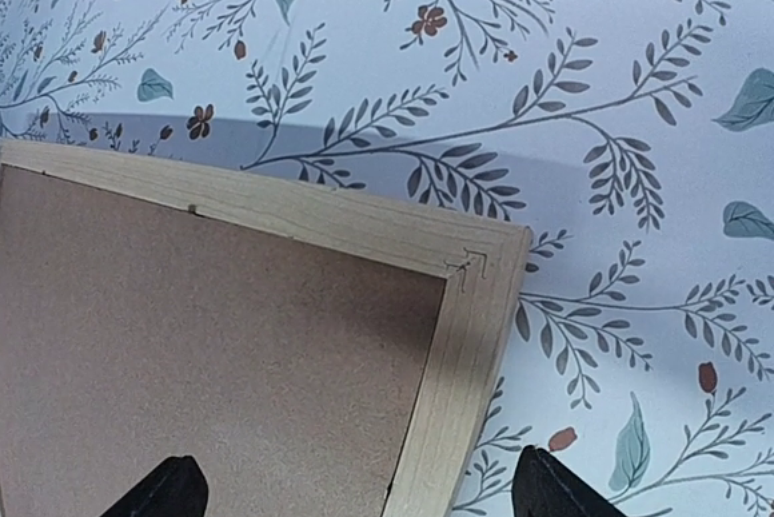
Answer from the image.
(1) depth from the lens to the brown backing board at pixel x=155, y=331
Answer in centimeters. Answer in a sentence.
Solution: Seen from the camera, the brown backing board at pixel x=155, y=331 lies at a depth of 17.2 cm.
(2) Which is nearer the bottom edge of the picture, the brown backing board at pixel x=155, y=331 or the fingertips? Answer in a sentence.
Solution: The fingertips are closer to the bottom edge than the brown backing board at pixel x=155, y=331.
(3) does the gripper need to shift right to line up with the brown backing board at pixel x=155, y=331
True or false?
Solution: False.
